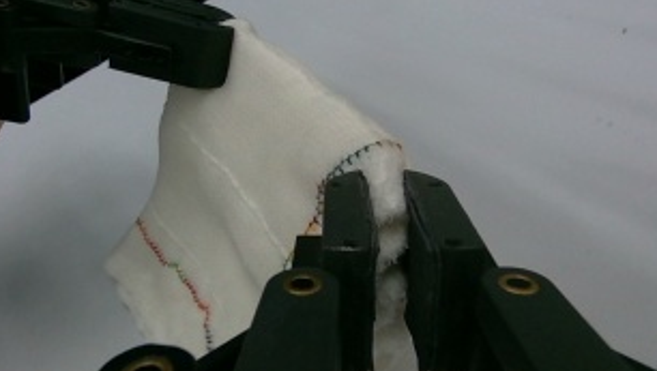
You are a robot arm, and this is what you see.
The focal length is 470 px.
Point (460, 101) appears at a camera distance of 10 in.
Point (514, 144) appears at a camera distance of 9 in.
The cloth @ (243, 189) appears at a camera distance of 6 in.
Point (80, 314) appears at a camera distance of 9 in.
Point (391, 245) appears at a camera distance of 4 in.
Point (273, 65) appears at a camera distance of 6 in.
